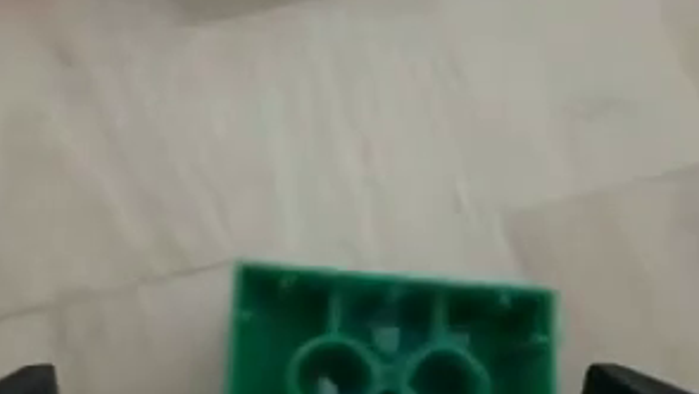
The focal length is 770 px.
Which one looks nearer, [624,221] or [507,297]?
[507,297]

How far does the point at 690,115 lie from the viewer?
0.529 ft

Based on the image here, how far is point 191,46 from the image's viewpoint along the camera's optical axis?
147 mm

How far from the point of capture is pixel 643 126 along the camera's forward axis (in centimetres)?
15.8

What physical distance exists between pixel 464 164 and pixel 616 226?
0.098ft

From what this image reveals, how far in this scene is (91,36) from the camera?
144 mm

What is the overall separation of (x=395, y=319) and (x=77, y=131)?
67 mm

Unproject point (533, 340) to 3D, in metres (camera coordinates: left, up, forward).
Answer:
(-0.027, -0.021, 0.116)

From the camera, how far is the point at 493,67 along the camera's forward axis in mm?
157

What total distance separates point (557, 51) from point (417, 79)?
29 millimetres

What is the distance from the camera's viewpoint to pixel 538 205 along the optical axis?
0.149 m

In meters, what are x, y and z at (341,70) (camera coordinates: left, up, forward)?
(0.002, 0.024, 0.151)

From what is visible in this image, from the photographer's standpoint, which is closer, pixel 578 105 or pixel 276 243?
pixel 276 243

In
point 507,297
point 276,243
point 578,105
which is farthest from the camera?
point 578,105

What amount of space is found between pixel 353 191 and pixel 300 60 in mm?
28

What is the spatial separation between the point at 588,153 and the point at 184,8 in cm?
8.2

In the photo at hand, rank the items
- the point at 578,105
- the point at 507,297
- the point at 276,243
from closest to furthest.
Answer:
the point at 507,297 < the point at 276,243 < the point at 578,105

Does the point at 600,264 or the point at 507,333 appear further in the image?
the point at 600,264

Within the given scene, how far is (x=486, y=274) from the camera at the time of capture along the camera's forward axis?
0.142m

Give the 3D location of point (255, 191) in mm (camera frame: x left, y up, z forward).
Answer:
(17, 1, 140)

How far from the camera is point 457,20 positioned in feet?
0.522

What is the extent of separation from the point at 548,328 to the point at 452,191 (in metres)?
0.039

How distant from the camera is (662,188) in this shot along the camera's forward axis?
15.4cm
